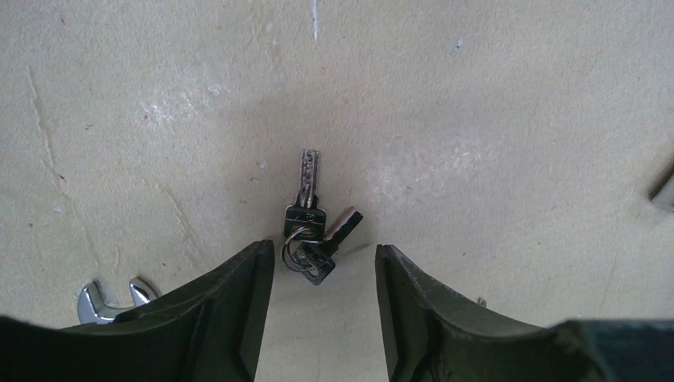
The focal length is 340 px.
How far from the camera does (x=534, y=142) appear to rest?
15.3 centimetres

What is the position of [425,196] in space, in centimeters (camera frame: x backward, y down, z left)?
(-15.6, 0.1, -3.8)

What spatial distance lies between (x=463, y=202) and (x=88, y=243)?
0.167m

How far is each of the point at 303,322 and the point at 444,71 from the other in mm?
135

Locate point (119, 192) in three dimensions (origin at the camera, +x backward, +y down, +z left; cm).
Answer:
(-13.9, -0.1, 9.1)

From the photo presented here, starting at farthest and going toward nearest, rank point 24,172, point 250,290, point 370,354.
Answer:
1. point 370,354
2. point 24,172
3. point 250,290

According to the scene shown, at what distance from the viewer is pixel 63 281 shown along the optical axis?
0.492 feet

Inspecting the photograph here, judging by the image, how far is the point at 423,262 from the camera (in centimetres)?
16.9

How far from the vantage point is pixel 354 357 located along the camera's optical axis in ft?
0.611

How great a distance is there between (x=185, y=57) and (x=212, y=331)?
0.322 feet

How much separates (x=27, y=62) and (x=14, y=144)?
0.104 feet

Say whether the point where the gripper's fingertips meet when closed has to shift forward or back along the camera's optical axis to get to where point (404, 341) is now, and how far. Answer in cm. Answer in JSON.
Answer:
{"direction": "back", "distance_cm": 6.3}

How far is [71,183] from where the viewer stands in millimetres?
135

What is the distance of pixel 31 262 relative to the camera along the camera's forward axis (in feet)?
0.476

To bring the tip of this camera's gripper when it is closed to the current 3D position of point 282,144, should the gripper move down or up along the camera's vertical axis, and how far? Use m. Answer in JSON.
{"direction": "up", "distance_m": 0.044}

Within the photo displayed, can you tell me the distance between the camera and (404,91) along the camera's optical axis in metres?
0.138

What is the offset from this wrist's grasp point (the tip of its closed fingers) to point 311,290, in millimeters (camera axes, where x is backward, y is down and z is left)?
(-19, 23, 7)

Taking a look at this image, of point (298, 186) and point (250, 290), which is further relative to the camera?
point (298, 186)

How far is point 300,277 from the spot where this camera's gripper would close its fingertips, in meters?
0.025

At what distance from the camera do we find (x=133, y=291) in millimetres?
149

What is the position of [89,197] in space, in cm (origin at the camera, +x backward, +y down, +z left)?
(-13.8, 0.2, 10.4)

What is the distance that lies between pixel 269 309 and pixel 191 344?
107mm

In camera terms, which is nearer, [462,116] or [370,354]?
[462,116]

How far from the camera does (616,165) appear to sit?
0.532ft

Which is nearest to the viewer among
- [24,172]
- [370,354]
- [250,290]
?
[250,290]

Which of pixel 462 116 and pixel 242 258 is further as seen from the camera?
pixel 462 116
